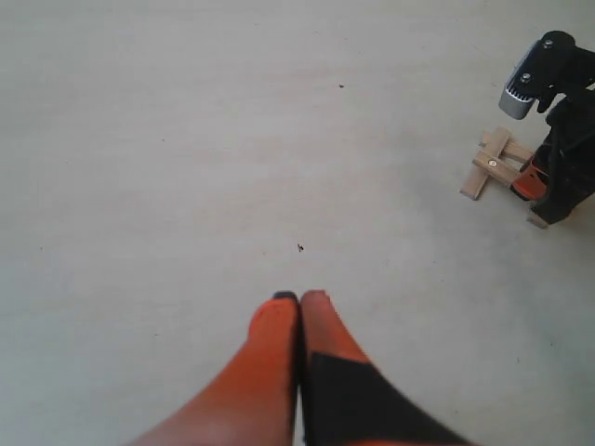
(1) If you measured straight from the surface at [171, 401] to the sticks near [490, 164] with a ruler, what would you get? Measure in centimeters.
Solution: About 39.4cm, straight-line.
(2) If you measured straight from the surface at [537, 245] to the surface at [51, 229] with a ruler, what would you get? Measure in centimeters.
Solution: About 45.9cm, straight-line.
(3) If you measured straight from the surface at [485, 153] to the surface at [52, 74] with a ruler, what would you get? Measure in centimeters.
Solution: About 48.1cm, straight-line.
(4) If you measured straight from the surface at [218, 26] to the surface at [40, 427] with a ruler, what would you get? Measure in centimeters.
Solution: About 47.9cm, straight-line.
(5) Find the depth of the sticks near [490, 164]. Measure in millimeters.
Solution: The sticks near [490, 164] sits about 504mm away.
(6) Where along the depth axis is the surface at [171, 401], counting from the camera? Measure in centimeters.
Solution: Roughly 33.3cm.
